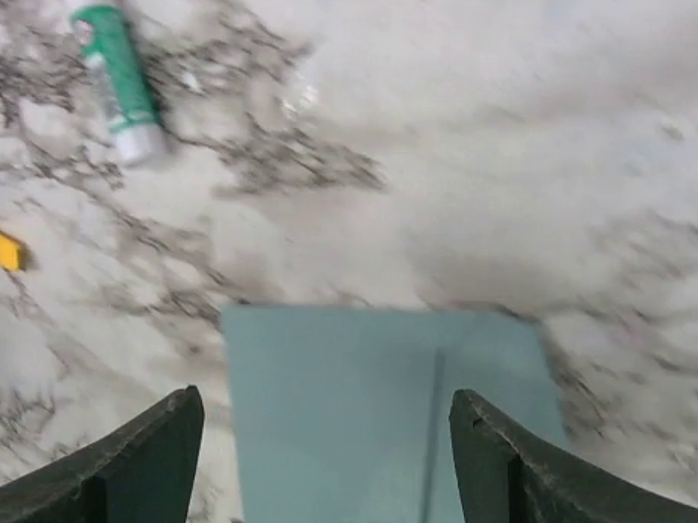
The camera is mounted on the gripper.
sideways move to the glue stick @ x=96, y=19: 0.091 m left
